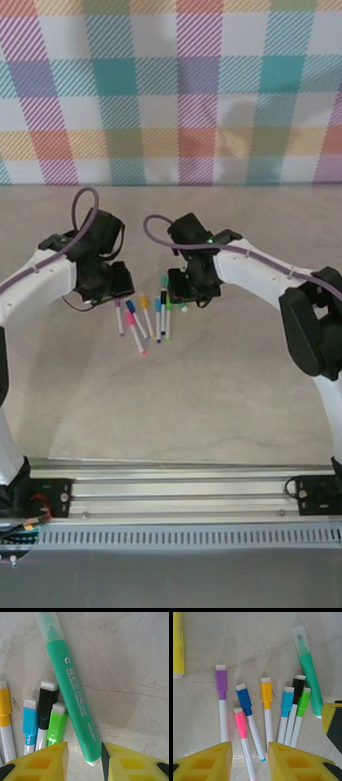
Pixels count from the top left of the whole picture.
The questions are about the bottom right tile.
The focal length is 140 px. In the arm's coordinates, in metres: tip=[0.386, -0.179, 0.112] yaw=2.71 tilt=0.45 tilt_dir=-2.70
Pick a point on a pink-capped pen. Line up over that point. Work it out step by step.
Pink-capped pen: pixel (244, 753)
Spot straight below the gripper: (229, 716)
Offset right in the picture ≈ 0.019 m
Offset up in the picture ≈ -0.051 m
Picture right, in the arm's axes = (cos(yaw), sin(yaw)) = (cos(2.71), sin(2.71)) = (-0.908, 0.418)
Picture up, in the arm's axes = (-sin(yaw), cos(yaw)) = (-0.418, -0.908)
Move = offset right · picture right + offset up · picture up = 0.019 · (-0.908, 0.418) + (-0.051) · (-0.418, -0.908) = (0.004, 0.054) m
New position = tip + move = (0.386, -0.179) + (0.004, 0.054) = (0.390, -0.125) m
Distance to move = √(0.004² + 0.054²) = 0.054 m
Lined up to begin with (within 0.02 m)? 0.054 ≥ 0.02, so no
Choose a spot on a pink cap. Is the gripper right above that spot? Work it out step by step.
Pink cap: pixel (240, 724)
Spot straight below the gripper: (229, 716)
Offset right in the picture ≈ 0.011 m
Offset up in the picture ≈ -0.008 m
Picture right, in the arm's axes = (cos(yaw), sin(yaw)) = (cos(2.71), sin(2.71)) = (-0.908, 0.418)
Picture up, in the arm's axes = (-sin(yaw), cos(yaw)) = (-0.418, -0.908)
Move = offset right · picture right + offset up · picture up = 0.011 · (-0.908, 0.418) + (-0.008) · (-0.418, -0.908) = (-0.007, 0.012) m
New position = tip + move = (0.386, -0.179) + (-0.007, 0.012) = (0.379, -0.167) m
Distance to move = √((-0.007)² + 0.012²) = 0.014 m
Lined up (within 0.02 m)? 0.014 < 0.02, so yes
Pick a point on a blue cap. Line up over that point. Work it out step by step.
Blue cap: pixel (244, 700)
Spot straight below the gripper: (229, 716)
Offset right in the picture ≈ 0.018 m
Offset up in the picture ≈ 0.021 m
Picture right, in the arm's axes = (cos(yaw), sin(yaw)) = (cos(2.71), sin(2.71)) = (-0.908, 0.418)
Picture up, in the arm's axes = (-sin(yaw), cos(yaw)) = (-0.418, -0.908)
Move = offset right · picture right + offset up · picture up = 0.018 · (-0.908, 0.418) + 0.021 · (-0.418, -0.908) = (-0.025, -0.012) m
New position = tip + move = (0.386, -0.179) + (-0.025, -0.012) = (0.361, -0.191) m
Distance to move = √((-0.025)² + (-0.012)²) = 0.028 m
Lined up to begin with (within 0.02 m)? 0.028 ≥ 0.02, so no
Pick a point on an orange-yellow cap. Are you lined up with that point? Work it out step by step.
Orange-yellow cap: pixel (266, 694)
Spot straight below the gripper: (229, 716)
Offset right in the picture ≈ 0.045 m
Offset up in the picture ≈ 0.029 m
Picture right, in the arm's axes = (cos(yaw), sin(yaw)) = (cos(2.71), sin(2.71)) = (-0.908, 0.418)
Picture up, in the arm's axes = (-sin(yaw), cos(yaw)) = (-0.418, -0.908)
Move = offset right · picture right + offset up · picture up = 0.045 · (-0.908, 0.418) + 0.029 · (-0.418, -0.908) = (-0.053, -0.008) m
New position = tip + move = (0.386, -0.179) + (-0.053, -0.008) = (0.333, -0.187) m
Distance to move = √((-0.053)² + (-0.008)²) = 0.054 m
Lined up (within 0.02 m)? 0.054 ≥ 0.02, so no
